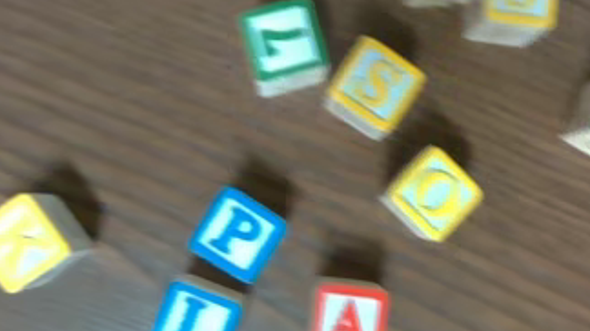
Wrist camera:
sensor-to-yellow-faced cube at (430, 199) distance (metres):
0.249
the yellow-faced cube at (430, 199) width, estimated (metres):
0.032
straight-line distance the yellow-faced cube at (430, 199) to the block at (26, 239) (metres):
0.164
